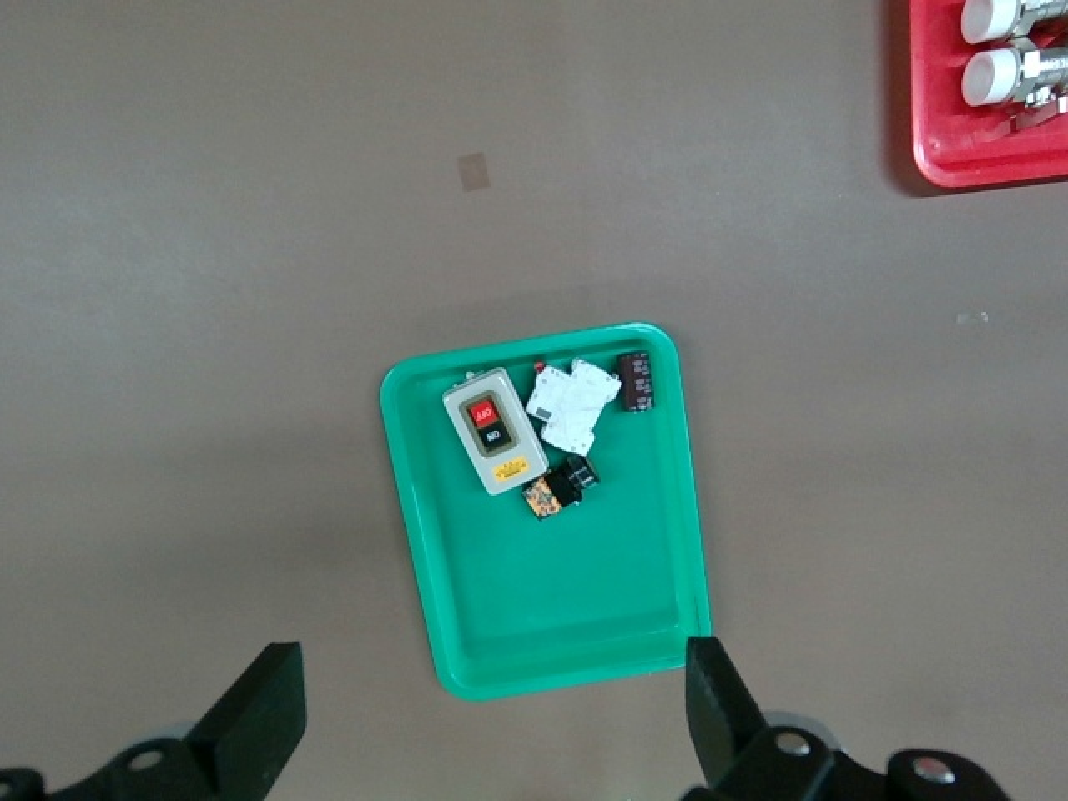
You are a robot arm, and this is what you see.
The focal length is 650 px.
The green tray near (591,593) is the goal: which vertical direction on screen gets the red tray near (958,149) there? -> Down
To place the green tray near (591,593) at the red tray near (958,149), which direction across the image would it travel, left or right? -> Right
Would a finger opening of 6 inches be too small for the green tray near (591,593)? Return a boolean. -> True
